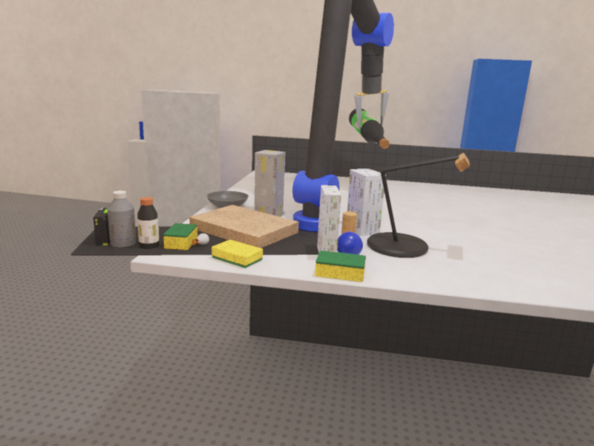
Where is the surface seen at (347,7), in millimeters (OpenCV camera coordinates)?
(136, -576, 1200)

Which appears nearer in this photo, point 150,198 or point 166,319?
point 150,198

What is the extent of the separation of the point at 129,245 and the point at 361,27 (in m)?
0.942

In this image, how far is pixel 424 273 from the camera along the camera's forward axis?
3.431 ft

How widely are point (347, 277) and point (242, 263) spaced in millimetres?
240

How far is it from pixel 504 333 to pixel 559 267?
1.207m

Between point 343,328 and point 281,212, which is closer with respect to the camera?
point 281,212

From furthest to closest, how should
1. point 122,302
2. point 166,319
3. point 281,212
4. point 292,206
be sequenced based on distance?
point 122,302, point 166,319, point 292,206, point 281,212

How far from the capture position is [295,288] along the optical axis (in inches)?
39.18

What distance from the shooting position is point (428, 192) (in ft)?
6.084

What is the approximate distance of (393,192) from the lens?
6.032 ft

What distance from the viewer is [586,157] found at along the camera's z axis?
1908 millimetres

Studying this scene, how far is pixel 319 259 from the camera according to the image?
1.000m

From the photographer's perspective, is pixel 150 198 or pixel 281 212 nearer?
pixel 150 198

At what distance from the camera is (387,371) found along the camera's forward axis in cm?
217.1

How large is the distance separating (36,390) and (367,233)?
162.6cm

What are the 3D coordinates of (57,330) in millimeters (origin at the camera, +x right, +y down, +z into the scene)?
(-1274, 571, 2384)

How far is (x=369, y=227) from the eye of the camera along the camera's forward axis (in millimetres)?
1288

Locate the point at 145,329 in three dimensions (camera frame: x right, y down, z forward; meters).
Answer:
(-0.819, 0.578, 2.429)

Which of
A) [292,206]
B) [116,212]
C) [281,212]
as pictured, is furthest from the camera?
[292,206]

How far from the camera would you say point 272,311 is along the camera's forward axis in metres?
2.356

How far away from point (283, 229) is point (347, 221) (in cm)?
17.5

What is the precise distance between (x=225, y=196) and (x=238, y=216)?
0.293 metres
